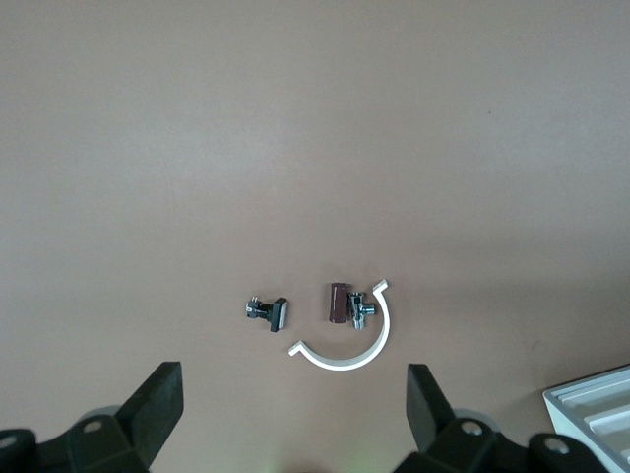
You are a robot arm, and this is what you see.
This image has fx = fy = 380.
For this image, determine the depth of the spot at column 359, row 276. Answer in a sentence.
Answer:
In this image, the depth of the spot at column 359, row 276 is roughly 62.7 cm.
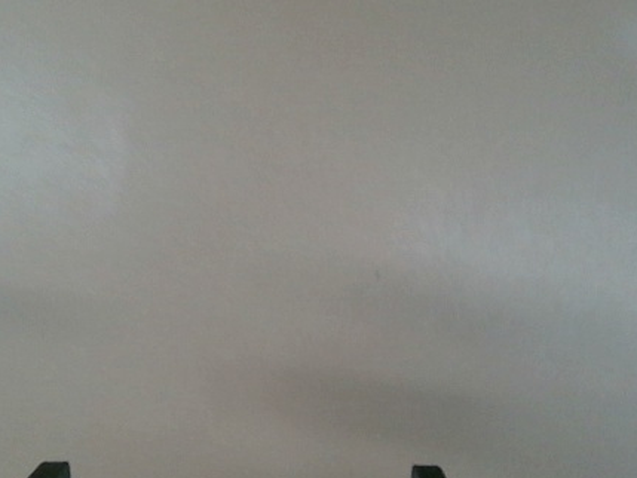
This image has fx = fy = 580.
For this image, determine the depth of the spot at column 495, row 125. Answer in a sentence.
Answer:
In this image, the depth of the spot at column 495, row 125 is roughly 43.6 cm.
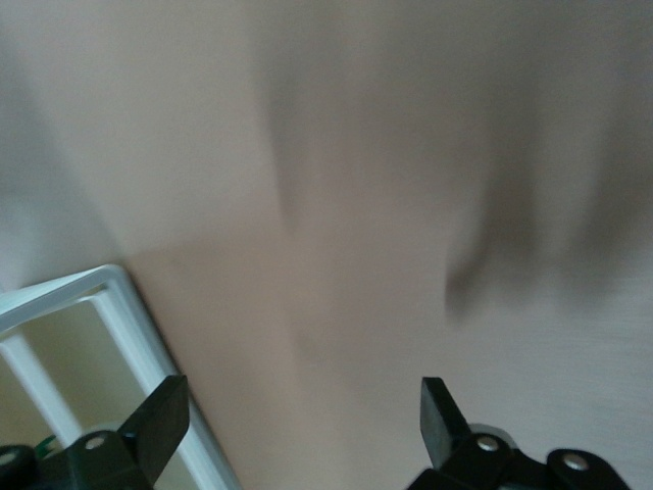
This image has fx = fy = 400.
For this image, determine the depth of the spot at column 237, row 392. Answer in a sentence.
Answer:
In this image, the depth of the spot at column 237, row 392 is roughly 31.7 cm.
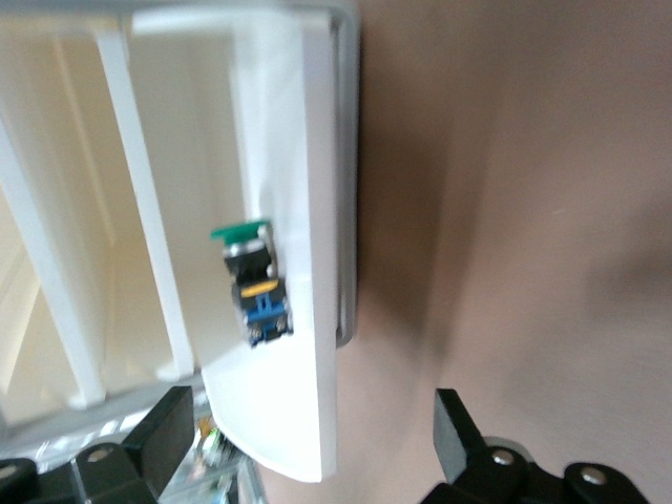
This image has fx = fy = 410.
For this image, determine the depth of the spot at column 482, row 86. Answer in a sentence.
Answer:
In this image, the depth of the spot at column 482, row 86 is roughly 19.6 cm.
